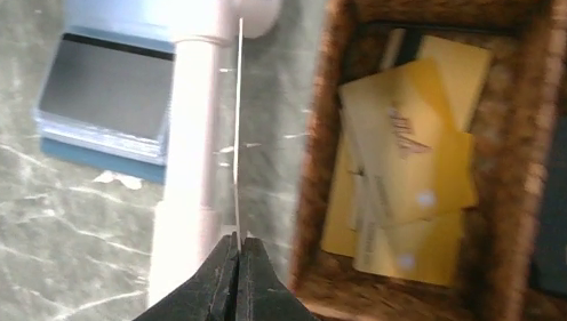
The distance between the lens and pixel (117, 208) is 12.8 inches.
The distance between the lens and pixel (288, 61) is 12.0 inches.
The distance between the lens and pixel (342, 287) is 10.1 inches.
The distance between the lens and pixel (338, 50) is 10.0 inches.
The distance between the lens and pixel (415, 173) is 11.1 inches.
The distance between the lens and pixel (169, 266) is 9.9 inches.
